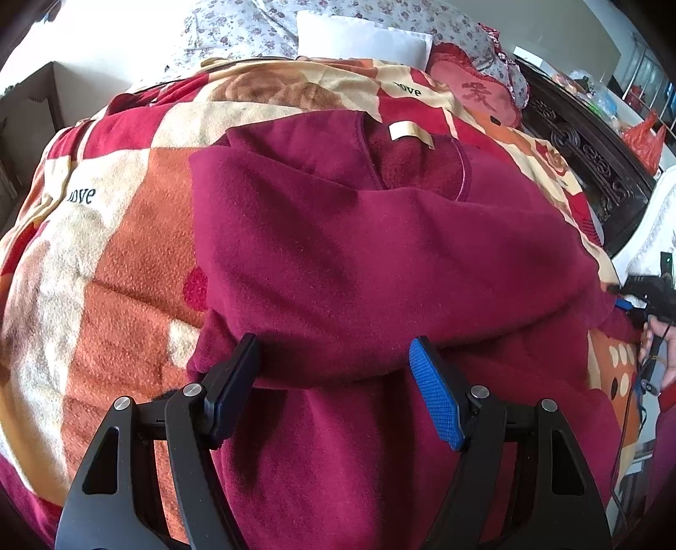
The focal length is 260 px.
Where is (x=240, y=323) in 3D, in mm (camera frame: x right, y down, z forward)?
(-45, 23, 119)

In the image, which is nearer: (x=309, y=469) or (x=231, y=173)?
(x=309, y=469)

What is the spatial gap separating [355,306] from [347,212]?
0.062 m

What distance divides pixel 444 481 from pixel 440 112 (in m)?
0.483

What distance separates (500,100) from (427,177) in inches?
30.76

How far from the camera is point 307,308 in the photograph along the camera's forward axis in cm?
12.5

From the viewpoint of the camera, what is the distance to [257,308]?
120 mm

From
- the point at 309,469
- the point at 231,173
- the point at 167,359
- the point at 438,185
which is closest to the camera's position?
the point at 309,469

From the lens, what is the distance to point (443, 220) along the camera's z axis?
15.5 centimetres

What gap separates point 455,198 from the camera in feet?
0.657

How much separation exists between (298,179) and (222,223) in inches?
2.22

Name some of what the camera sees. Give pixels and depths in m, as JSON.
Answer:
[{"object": "maroon sweatshirt", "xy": [359, 262], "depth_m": 0.144}]

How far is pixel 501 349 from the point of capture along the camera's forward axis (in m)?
0.143

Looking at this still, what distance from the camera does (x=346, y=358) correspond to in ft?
0.388

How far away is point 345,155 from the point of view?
18.7 cm

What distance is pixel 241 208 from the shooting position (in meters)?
0.137

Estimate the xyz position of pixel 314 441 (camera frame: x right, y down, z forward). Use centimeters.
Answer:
(-1.0, 8.3, 11.2)

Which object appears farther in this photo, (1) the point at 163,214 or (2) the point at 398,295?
(1) the point at 163,214
